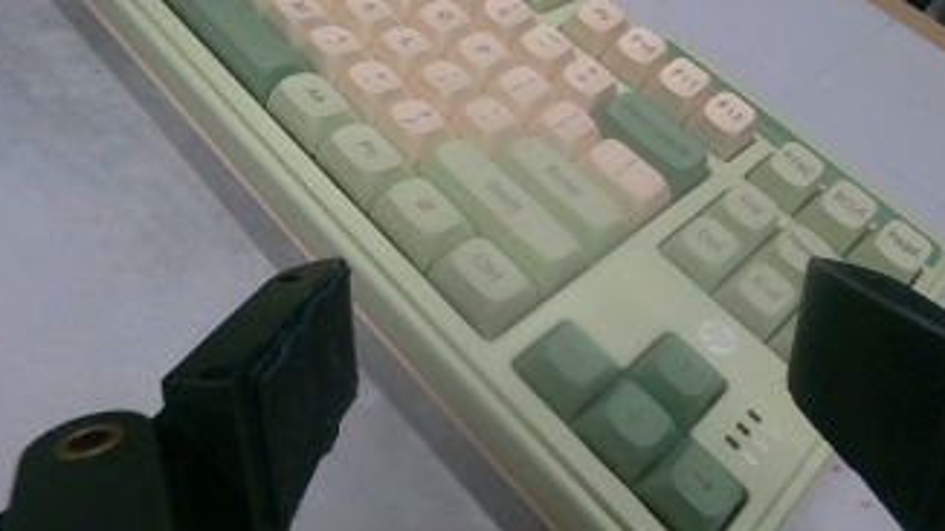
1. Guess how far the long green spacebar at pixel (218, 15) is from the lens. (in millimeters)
approximately 182 mm
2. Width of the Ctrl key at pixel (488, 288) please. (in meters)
approximately 0.022 m
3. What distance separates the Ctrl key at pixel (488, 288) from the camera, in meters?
approximately 0.148 m
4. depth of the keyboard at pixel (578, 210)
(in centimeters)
approximately 16.8 cm
